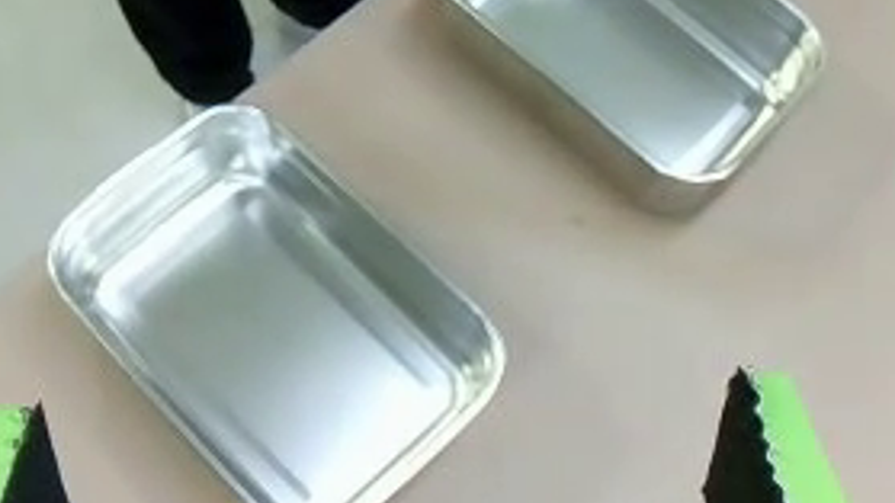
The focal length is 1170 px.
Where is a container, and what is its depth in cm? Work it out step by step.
Position in the image: (306, 350)
Opposite edges: (168, 415), (375, 219)
Apparent span = √((375 − 168)² + (415 − 219)²) = 285 px
Physical span ≈ 12.9 cm
Distance from the camera = focal length × physical span / apparent span = 1170 × 12.9 / 285 = 53.0 cm
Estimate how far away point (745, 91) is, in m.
0.598
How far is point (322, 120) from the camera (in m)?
0.594
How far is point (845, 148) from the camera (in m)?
0.579
